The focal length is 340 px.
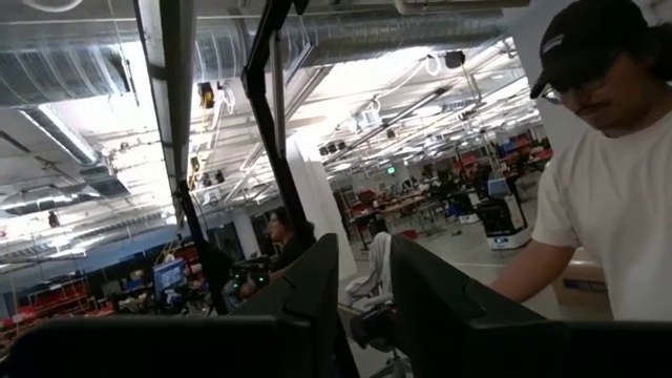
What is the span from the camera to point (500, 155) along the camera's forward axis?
16.998ft

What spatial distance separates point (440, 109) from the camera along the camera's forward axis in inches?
209.21

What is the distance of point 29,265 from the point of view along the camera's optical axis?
4.575 m

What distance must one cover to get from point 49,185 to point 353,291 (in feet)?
14.897

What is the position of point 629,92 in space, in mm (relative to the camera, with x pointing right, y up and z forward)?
(464, 158, 537)

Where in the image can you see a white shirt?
[620,222]

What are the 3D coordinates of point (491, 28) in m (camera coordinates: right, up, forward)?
(1.563, 1.661, 3.436)

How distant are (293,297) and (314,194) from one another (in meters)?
5.059

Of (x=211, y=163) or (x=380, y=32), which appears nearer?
(x=380, y=32)

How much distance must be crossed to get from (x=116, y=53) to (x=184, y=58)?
963 mm

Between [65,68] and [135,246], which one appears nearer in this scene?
[65,68]

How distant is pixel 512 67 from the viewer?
4.726 metres

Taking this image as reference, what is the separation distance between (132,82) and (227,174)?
10.844 ft

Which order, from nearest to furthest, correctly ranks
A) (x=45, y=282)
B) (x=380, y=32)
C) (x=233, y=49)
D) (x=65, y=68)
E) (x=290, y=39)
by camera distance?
1. (x=65, y=68)
2. (x=233, y=49)
3. (x=290, y=39)
4. (x=380, y=32)
5. (x=45, y=282)

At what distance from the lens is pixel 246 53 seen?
8.130 ft

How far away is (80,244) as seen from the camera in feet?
15.763

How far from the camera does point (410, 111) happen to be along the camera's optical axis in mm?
5310

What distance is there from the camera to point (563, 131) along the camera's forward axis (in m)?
3.142
